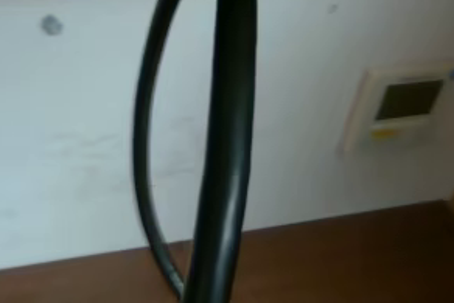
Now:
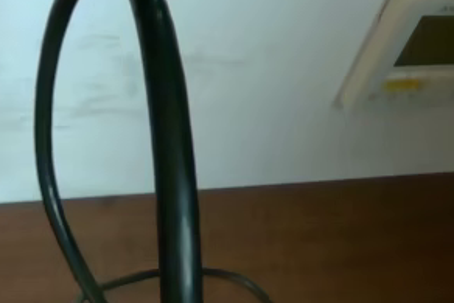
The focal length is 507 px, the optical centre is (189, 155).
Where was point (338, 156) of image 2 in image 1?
[344, 194]
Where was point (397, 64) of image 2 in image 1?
[377, 119]
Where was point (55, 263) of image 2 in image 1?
[147, 292]
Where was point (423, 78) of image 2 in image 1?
[395, 127]
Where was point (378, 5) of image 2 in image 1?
[357, 81]
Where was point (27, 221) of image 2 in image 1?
[120, 264]
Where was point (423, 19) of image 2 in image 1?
[388, 87]
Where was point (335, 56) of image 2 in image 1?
[333, 118]
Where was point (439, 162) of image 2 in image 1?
[420, 193]
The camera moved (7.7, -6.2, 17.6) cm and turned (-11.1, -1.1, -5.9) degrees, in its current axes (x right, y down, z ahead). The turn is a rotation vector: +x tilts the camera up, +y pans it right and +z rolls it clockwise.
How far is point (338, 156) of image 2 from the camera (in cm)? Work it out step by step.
Match in image 1: (344, 194)
Lens distortion: small
Without the rotation = (344, 194) rotated by (11.1, 1.1, 5.9) degrees = (355, 112)
Disparity in y = 112 - 156 = -44 px
Pixels from centre = 112 - 155 = -43 px
Depth = (focal length × move down - pixels from centre × move ahead) / disparity = (507 × (-6.2) - (-43) × 17.6) / (-44) = (-3143.4 - (-756.8)) / (-44) = -2386.6 / (-44) = 54.2 cm
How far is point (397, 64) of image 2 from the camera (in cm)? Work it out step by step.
Match in image 1: (377, 119)
Lens distortion: small
Without the rotation = (377, 119) rotated by (11.1, 1.1, 5.9) degrees = (402, 38)
Disparity in y = 38 - 64 = -26 px
Pixels from centre = 38 - 155 = -117 px
Depth = (focal length × move down - pixels from centre × move ahead) / disparity = (507 × (-6.2) - (-117) × 17.6) / (-26) = (-3143.4 - (-2059.2)) / (-26) = -1084.2 / (-26) = 41.7 cm
